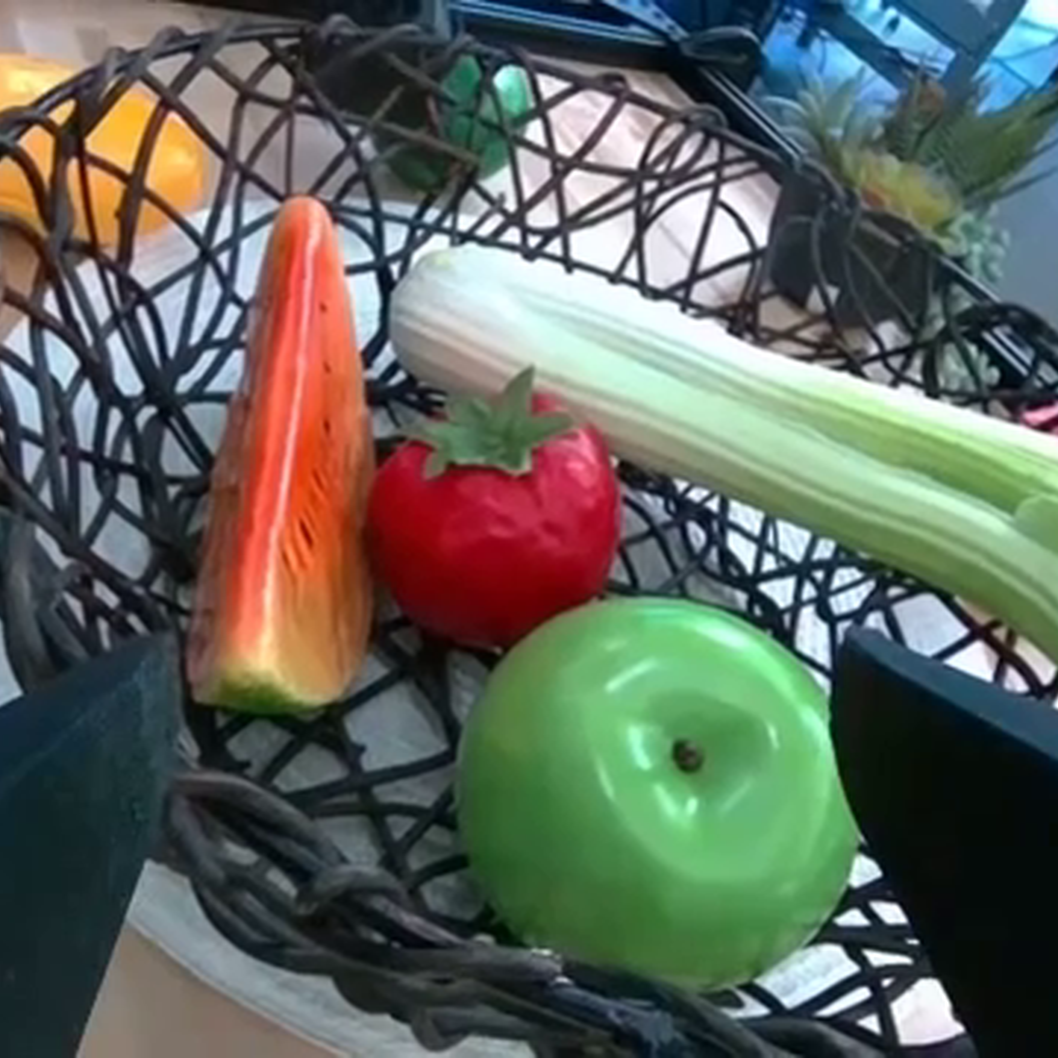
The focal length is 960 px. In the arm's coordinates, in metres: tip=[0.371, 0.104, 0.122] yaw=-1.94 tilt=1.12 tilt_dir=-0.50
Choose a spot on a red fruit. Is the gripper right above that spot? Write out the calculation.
Red fruit: at (498, 527)
Going straight down, the gripper lands at: (320, 1025)
Gap right in the picture ≈ 0.024 m
Gap up in the picture ≈ 0.095 m
Picture right, in the arm's axes = (cos(yaw), sin(yaw)) = (cos(-1.94), sin(-1.94)) = (-0.361, -0.933)
Picture up, in the arm's axes = (-sin(yaw), cos(yaw)) = (0.933, -0.361)
Move = gap right * picture right + gap up * picture up = 0.024 * (-0.361, -0.933) + 0.095 * (0.933, -0.361) = (0.080, -0.057) m
Goal = tip + move = (0.371, 0.104) + (0.080, -0.057) = (0.451, 0.047) m
Distance to move = sqrt(0.080^2 + (-0.057)^2) = 0.098 m
Lined up (within 0.02 m)? 0.098 >= 0.02, so no
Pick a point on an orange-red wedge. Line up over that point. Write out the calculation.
Orange-red wedge: at (283, 468)
Going straight down, the gripper lands at: (320, 1025)
Gap right in the picture ≈ -0.028 m
Gap up in the picture ≈ 0.093 m
Picture right, in the arm's axes = (cos(yaw), sin(yaw)) = (cos(-1.94), sin(-1.94)) = (-0.361, -0.933)
Picture up, in the arm's axes = (-sin(yaw), cos(yaw)) = (0.933, -0.361)
Move = gap right * picture right + gap up * picture up = -0.028 * (-0.361, -0.933) + 0.093 * (0.933, -0.361) = (0.097, -0.007) m
Goal = tip + move = (0.371, 0.104) + (0.097, -0.007) = (0.468, 0.097) m
Distance to move = sqrt(0.097^2 + (-0.007)^2) = 0.097 m
Lined up before moving (within 0.02 m)? 0.097 >= 0.02, so no
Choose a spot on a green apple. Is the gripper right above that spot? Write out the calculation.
Green apple: at (656, 792)
Going straight down, the gripper lands at: (320, 1025)
Gap right in the picture ≈ 0.049 m
Gap up in the picture ≈ 0.025 m
Picture right, in the arm's axes = (cos(yaw), sin(yaw)) = (cos(-1.94), sin(-1.94)) = (-0.361, -0.933)
Picture up, in the arm's axes = (-sin(yaw), cos(yaw)) = (0.933, -0.361)
Move = gap right * picture right + gap up * picture up = 0.049 * (-0.361, -0.933) + 0.025 * (0.933, -0.361) = (0.006, -0.055) m
Goal = tip + move = (0.371, 0.104) + (0.006, -0.055) = (0.377, 0.049) m
Distance to move = sqrt(0.006^2 + (-0.055)^2) = 0.055 m
Lined up (within 0.02 m)? 0.055 >= 0.02, so no
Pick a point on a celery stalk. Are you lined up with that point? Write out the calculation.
Celery stalk: at (880, 442)
Going straight down, the gripper lands at: (320, 1025)
Gap right in the picture ≈ 0.104 m
Gap up in the picture ≈ 0.103 m
Picture right, in the arm's axes = (cos(yaw), sin(yaw)) = (cos(-1.94), sin(-1.94)) = (-0.361, -0.933)
Picture up, in the arm's axes = (-sin(yaw), cos(yaw)) = (0.933, -0.361)
Move = gap right * picture right + gap up * picture up = 0.104 * (-0.361, -0.933) + 0.103 * (0.933, -0.361) = (0.059, -0.134) m
Goal = tip + move = (0.371, 0.104) + (0.059, -0.134) = (0.430, -0.030) m
Distance to move = sqrt(0.059^2 + (-0.134)^2) = 0.146 m
Lined up (within 0.02 m)? 0.146 >= 0.02, so no
